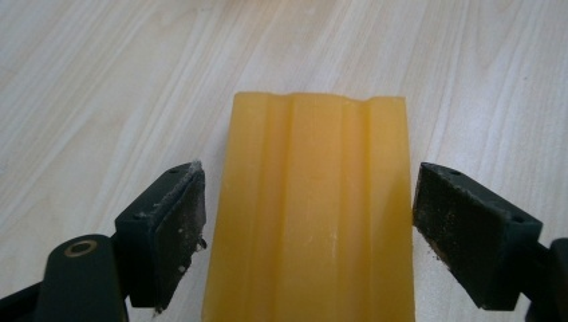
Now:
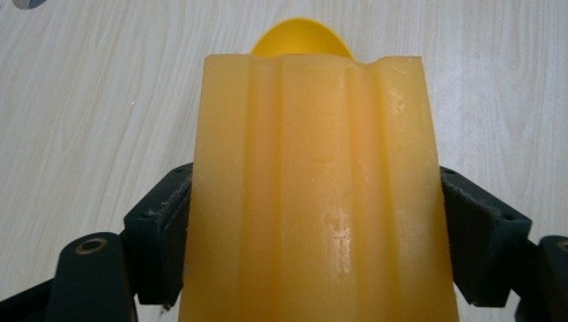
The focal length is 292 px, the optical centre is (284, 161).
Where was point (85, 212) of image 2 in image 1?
out of view
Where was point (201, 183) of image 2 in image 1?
moved
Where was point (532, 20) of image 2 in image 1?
out of view
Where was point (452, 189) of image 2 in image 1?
on the gripper
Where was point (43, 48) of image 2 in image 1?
out of view
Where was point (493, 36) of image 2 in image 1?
out of view
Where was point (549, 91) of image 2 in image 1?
out of view
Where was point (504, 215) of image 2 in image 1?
on the gripper
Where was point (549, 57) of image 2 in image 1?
out of view
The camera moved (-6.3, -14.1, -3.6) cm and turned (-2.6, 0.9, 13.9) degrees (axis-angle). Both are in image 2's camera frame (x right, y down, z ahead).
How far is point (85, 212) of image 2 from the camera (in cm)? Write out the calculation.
Same point in image 1: out of view, so can't triangulate
Depth: about 23.4 cm
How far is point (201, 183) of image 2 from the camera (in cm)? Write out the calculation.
Same point in image 1: it moved, so can't triangulate
Depth: about 7.7 cm
